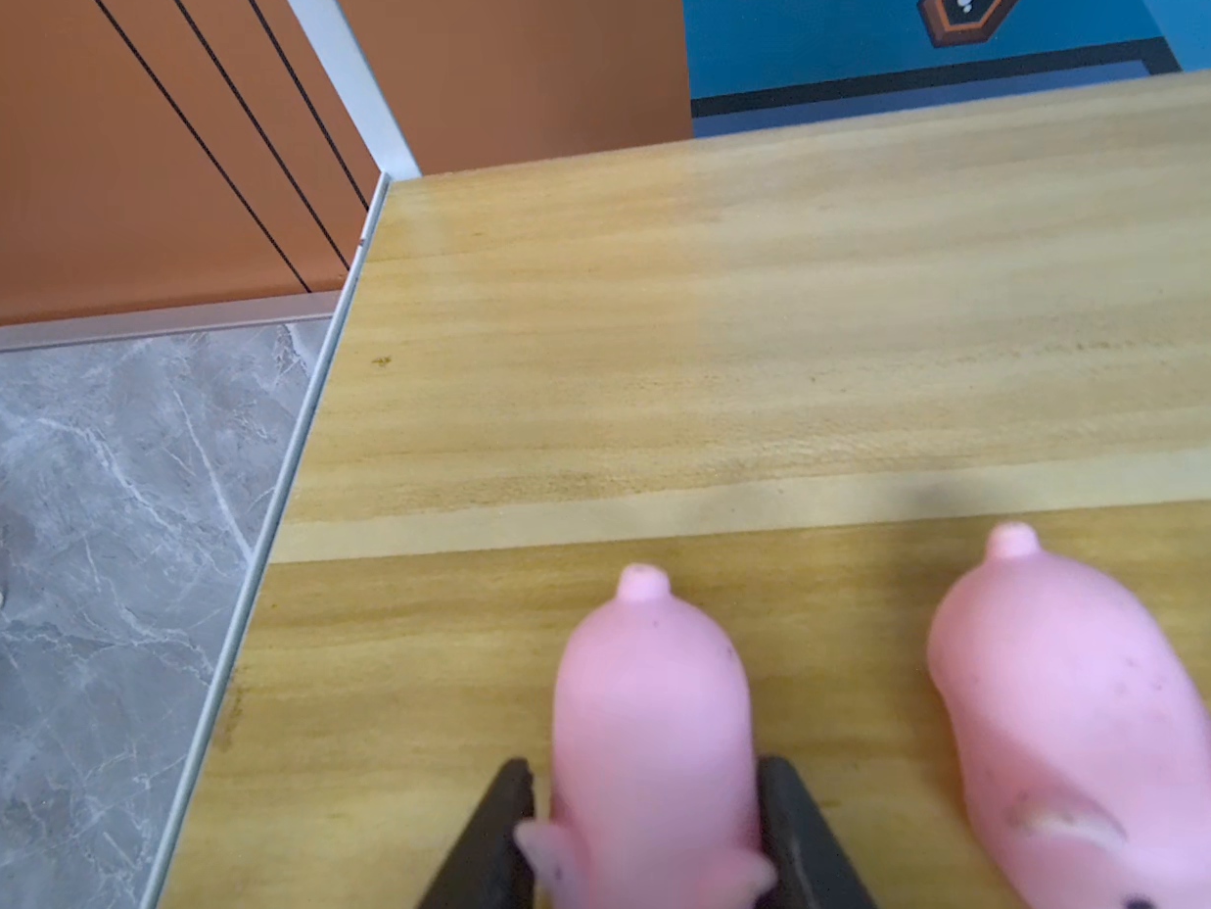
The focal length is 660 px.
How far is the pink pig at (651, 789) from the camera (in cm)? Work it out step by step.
True size ≈ 2.6 cm
Endpoints: (550, 804), (755, 775)
Size in the image = √((755 − 550)² + (804 − 775)²) = 207 px
Depth = focal length × true size ÷ size in the image = 660 × 2.6 ÷ 207 = 8.3 cm
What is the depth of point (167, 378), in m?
0.404
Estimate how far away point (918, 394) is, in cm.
13.6
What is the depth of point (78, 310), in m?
0.477
